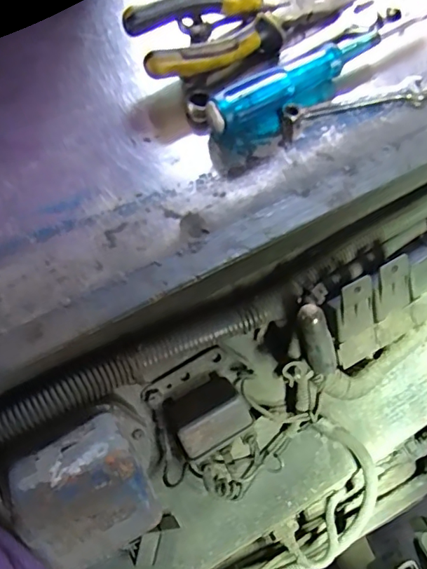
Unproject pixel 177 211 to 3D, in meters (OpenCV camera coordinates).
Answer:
(-0.023, -0.045, 0.318)

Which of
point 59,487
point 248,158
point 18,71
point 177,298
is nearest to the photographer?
point 59,487

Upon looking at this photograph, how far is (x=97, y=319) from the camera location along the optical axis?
277 millimetres

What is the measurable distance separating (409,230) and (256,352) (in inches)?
5.30

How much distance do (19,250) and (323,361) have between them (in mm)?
197

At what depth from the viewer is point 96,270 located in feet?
0.968

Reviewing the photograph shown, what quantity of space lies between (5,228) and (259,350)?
7.10 inches

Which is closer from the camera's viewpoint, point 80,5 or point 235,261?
point 235,261

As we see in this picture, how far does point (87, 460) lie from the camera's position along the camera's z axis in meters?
0.242

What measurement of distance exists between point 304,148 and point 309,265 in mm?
83

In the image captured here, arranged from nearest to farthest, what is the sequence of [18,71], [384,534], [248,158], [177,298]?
1. [177,298]
2. [248,158]
3. [18,71]
4. [384,534]

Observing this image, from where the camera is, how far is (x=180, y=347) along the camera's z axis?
0.290m

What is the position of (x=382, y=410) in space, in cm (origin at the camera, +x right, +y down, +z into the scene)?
(14.4, 10.7, 41.6)

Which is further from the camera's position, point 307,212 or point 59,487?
point 307,212

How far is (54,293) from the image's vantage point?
0.287 metres

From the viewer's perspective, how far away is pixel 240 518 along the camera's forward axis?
382mm

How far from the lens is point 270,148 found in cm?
34.2

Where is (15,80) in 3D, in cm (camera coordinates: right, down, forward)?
(-14.2, -14.5, 36.9)

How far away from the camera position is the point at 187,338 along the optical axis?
0.955 ft

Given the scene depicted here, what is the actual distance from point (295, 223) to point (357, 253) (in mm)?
50

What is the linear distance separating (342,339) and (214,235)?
106 mm

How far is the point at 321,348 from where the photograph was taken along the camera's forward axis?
0.303m

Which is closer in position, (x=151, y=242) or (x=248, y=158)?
(x=151, y=242)
